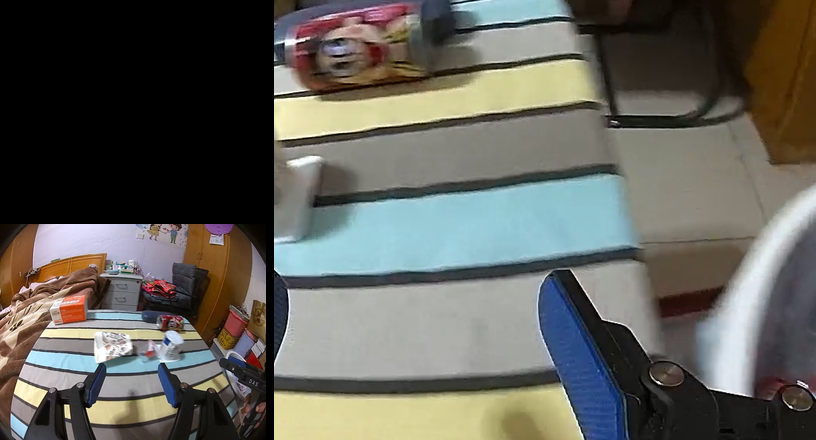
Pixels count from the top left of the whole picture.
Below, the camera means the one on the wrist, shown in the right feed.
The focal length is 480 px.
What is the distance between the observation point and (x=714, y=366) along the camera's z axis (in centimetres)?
17.3

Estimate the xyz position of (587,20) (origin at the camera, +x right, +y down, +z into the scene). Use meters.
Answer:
(0.135, -0.522, 1.218)

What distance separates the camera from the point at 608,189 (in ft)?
0.77

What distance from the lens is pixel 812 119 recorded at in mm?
818

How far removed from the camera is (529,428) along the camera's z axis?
0.17 m

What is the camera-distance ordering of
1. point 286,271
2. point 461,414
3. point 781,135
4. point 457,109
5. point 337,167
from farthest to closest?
point 781,135 → point 457,109 → point 337,167 → point 286,271 → point 461,414

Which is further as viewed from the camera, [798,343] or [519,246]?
[798,343]

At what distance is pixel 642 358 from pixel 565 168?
0.16m

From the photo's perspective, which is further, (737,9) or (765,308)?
(737,9)

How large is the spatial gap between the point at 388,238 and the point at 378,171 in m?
0.05

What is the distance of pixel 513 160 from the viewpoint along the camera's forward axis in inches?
9.73

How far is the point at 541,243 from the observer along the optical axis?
216 mm

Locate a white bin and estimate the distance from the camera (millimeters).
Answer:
(773, 260), 195 millimeters

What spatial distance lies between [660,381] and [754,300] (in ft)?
0.39

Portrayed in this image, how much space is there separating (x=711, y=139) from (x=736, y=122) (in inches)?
3.55

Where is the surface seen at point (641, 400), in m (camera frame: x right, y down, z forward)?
(0.019, 0.032, 0.081)

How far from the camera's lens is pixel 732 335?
0.18m

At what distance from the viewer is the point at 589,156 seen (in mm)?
248
